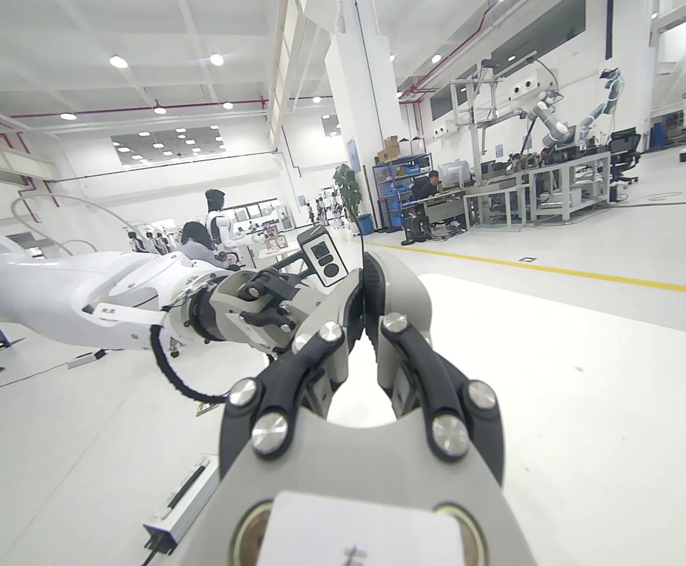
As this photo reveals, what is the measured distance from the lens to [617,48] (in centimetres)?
411.8

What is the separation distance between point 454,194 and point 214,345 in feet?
11.986

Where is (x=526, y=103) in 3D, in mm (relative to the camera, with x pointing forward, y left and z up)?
(4920, -3358, 3329)

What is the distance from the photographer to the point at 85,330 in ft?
0.802

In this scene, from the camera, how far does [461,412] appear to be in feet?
0.211

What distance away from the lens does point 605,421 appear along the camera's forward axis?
27.5 cm

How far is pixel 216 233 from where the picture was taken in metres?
2.625

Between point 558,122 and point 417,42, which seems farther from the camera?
point 417,42

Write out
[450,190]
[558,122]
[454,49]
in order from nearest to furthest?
[558,122]
[450,190]
[454,49]

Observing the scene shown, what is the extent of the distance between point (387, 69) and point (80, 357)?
559.9 centimetres

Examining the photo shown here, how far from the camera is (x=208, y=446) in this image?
116.7 cm

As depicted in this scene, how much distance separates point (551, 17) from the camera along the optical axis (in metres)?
4.517

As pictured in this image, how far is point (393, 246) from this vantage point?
4.106 meters

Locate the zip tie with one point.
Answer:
(362, 247)

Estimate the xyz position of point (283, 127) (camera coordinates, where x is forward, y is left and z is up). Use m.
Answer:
(6.467, 2.185, 3.724)

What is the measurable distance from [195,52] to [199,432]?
623.1 cm

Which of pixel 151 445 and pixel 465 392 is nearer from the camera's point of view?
pixel 465 392

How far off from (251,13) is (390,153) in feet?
11.084
